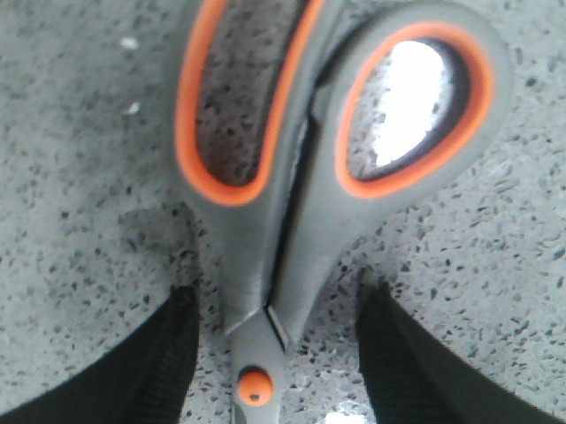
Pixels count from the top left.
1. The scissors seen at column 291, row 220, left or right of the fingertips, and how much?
0.1in right
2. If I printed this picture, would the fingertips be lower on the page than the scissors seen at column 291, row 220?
Yes
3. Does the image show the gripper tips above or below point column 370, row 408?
Above
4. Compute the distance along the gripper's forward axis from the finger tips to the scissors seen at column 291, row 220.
0.3in
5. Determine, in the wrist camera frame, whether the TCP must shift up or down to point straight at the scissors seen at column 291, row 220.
Up
